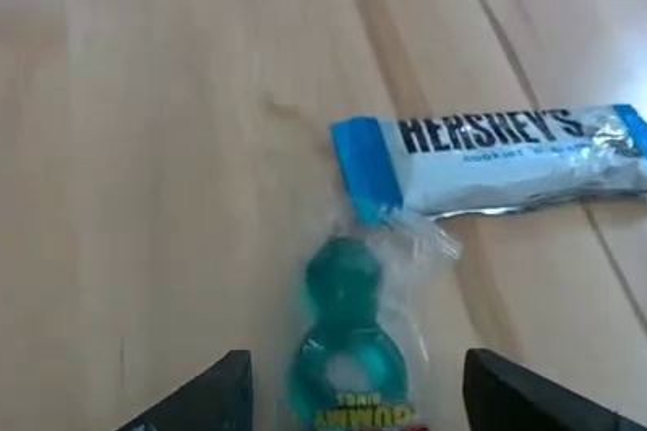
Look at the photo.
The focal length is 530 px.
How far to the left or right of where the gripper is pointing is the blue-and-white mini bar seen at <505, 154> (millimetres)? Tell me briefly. Looks like 36 millimeters to the right.
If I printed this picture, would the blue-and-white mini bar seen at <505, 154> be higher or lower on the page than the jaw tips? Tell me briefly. In the picture, the blue-and-white mini bar seen at <505, 154> appears higher than the jaw tips.
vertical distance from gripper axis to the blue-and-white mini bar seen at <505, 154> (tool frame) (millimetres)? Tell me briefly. Just 41 millimeters up.
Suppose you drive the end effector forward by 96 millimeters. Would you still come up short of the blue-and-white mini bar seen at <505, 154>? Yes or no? No.
